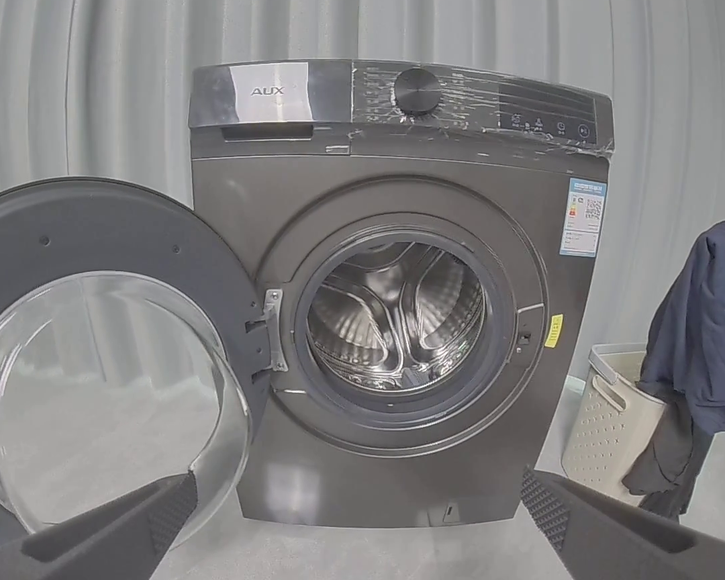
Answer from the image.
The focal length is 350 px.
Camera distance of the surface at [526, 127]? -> 40.7 centimetres
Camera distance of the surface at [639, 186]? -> 95.0 centimetres
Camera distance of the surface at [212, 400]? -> 39.9 centimetres
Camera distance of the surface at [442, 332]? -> 78.2 centimetres
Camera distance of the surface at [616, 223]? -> 102.3 centimetres
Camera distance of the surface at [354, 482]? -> 59.2 centimetres
